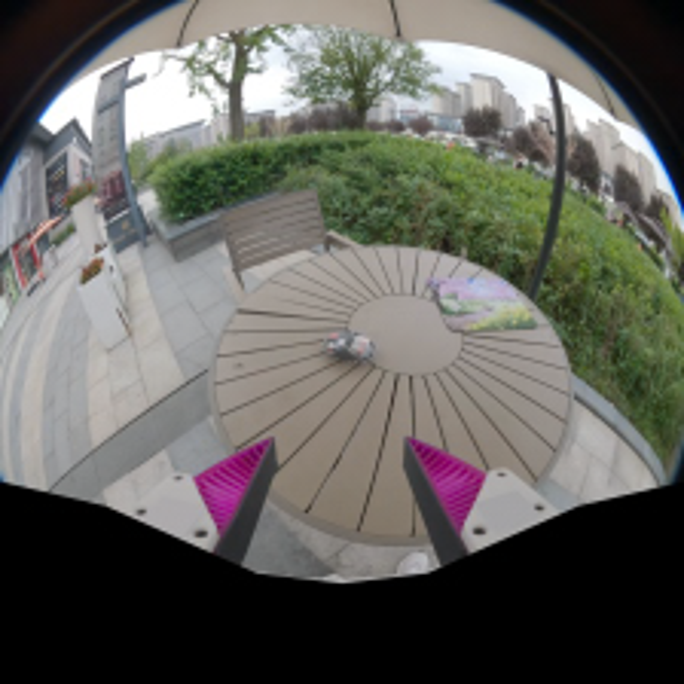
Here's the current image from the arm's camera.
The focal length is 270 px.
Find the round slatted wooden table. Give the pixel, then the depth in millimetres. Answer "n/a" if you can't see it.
(291,413), 432mm
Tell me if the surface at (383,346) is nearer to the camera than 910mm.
Yep.
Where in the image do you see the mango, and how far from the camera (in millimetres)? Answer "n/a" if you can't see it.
n/a
